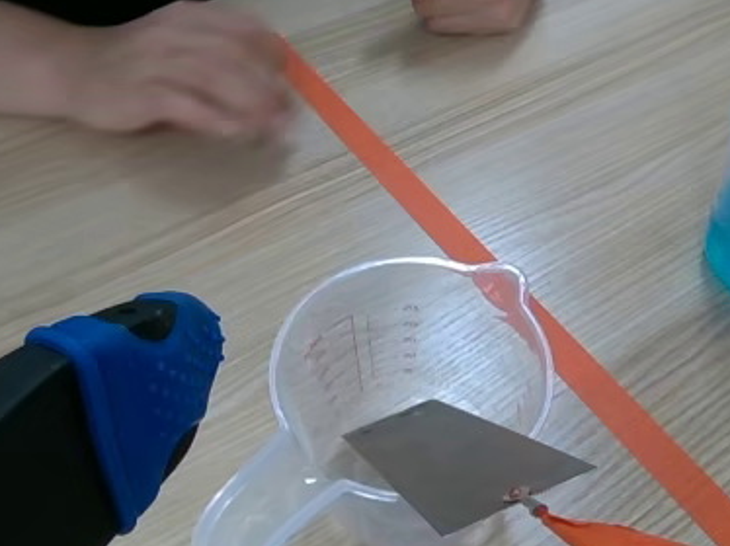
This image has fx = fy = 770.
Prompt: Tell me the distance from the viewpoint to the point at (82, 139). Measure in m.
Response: 0.474 meters

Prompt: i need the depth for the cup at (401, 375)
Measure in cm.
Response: 33.1 centimeters

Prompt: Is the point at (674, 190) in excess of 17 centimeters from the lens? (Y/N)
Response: Y

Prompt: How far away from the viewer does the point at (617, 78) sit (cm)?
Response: 49.0 centimeters

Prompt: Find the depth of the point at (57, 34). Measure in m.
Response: 0.459 meters

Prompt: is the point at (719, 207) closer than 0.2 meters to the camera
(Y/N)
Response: N

